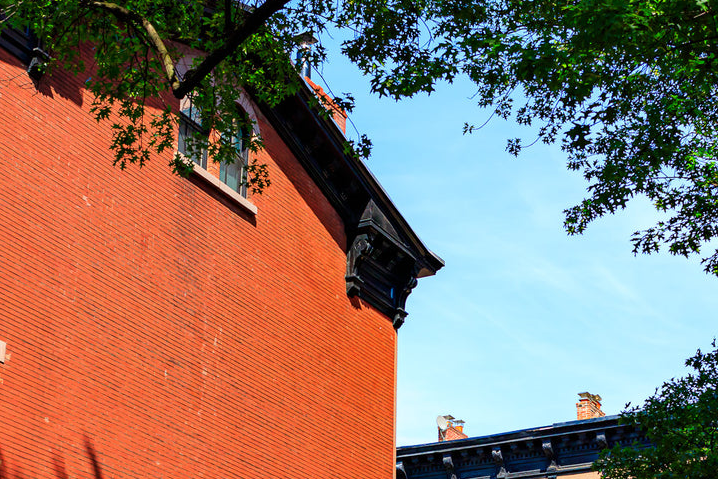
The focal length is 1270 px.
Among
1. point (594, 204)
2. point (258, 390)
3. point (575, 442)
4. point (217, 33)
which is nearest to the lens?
point (217, 33)

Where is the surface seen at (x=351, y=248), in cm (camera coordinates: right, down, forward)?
(-15, 19, 2540)

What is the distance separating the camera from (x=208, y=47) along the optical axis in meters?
14.9

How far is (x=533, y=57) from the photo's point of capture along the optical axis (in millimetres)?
12139

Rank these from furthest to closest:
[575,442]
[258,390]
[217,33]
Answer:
1. [575,442]
2. [258,390]
3. [217,33]

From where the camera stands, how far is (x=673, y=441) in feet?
64.5

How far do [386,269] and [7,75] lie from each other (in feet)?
32.9

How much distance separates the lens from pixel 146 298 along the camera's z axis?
19.7 metres

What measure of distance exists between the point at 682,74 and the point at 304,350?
12.6m

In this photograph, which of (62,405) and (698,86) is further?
(62,405)

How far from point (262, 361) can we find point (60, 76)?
588 centimetres

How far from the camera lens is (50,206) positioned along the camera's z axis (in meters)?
18.5

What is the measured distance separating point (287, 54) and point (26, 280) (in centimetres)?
528

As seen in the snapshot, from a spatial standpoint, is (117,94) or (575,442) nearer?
(117,94)

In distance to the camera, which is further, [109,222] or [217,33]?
[109,222]

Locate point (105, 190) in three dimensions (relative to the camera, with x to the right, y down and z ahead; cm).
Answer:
(-384, -73, 1956)

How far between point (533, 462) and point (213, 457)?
77.6 ft

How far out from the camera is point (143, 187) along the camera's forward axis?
20.4m

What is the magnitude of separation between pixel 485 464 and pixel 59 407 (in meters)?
27.1

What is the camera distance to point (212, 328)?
21.0m

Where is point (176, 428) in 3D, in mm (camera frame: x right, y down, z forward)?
(-2824, 2928, 19629)

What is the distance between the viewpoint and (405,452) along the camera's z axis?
143 feet

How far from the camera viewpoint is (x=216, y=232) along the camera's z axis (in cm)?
2170
